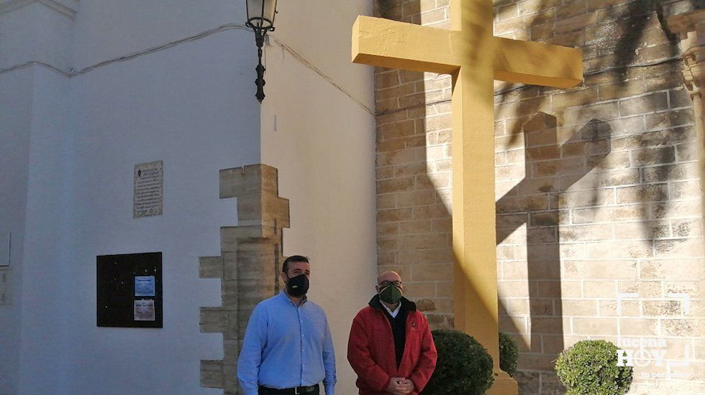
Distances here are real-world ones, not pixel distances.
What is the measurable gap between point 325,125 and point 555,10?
2.37 m

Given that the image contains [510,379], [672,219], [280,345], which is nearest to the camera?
[280,345]

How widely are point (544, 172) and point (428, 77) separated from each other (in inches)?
58.9

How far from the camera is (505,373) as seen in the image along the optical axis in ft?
14.3

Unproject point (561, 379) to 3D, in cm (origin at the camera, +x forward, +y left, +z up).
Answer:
(537, -171, -150)

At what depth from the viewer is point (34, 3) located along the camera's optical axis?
5.36 m

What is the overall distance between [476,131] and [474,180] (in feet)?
1.15

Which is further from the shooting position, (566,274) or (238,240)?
(566,274)

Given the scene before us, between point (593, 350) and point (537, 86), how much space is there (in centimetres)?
238

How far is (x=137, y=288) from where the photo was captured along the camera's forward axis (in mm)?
4965

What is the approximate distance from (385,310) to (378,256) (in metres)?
2.91

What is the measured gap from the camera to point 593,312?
5.52m

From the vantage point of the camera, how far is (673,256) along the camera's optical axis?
523 cm

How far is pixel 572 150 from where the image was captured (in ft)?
18.9

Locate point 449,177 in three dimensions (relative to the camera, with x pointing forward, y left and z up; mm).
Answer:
(6250, -924, 189)

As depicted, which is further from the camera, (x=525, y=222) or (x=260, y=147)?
(x=525, y=222)

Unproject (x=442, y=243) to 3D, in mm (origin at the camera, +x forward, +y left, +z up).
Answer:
(6223, -858, -441)

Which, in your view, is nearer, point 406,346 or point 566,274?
point 406,346

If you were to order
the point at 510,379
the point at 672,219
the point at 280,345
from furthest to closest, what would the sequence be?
the point at 672,219
the point at 510,379
the point at 280,345

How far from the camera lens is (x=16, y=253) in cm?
513

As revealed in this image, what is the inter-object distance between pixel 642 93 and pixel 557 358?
2359 millimetres

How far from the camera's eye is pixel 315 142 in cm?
548

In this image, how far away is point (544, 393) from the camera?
566 centimetres
